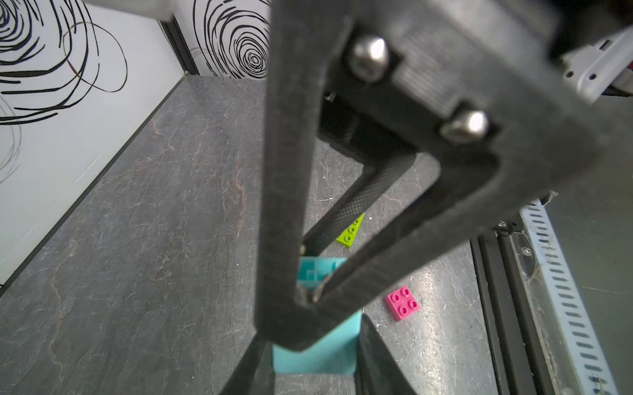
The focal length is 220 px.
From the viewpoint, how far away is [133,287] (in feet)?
1.106

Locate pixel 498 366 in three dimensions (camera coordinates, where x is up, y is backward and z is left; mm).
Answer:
(-193, -271, -226)

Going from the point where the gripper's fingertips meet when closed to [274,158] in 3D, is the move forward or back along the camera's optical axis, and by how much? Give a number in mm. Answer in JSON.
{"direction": "back", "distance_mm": 50}

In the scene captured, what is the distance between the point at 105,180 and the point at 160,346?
346mm

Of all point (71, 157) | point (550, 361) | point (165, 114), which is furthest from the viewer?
point (165, 114)

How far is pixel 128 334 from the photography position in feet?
0.999

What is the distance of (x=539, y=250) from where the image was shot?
338mm

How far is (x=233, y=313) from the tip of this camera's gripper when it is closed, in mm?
267

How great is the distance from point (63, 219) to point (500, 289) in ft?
2.487

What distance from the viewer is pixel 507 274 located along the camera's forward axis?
330mm

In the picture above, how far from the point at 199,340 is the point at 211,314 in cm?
3.1

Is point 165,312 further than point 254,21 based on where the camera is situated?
No

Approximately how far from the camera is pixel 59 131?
1.364 feet

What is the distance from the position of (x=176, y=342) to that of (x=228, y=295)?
8.1 cm

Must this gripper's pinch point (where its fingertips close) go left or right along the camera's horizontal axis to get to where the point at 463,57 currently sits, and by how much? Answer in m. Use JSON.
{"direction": "right", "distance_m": 0.025}

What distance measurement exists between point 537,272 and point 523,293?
0.041 m

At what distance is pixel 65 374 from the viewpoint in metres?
0.283

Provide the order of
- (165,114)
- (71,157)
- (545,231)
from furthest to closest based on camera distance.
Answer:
(165,114), (71,157), (545,231)

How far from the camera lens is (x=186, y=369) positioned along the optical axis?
0.925 feet

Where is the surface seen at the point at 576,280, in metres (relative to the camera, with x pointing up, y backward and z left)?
(-0.110, -0.314, -0.373)

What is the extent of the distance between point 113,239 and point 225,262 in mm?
207

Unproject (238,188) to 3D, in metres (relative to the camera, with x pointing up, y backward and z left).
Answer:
(0.019, -0.428, 0.147)

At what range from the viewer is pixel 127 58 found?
518mm

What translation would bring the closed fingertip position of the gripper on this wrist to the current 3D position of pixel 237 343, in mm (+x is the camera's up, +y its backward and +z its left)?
(-130, -199, 103)

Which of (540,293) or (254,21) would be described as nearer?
(540,293)

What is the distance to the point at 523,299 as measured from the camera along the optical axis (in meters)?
0.305

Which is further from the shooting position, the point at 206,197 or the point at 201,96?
the point at 201,96
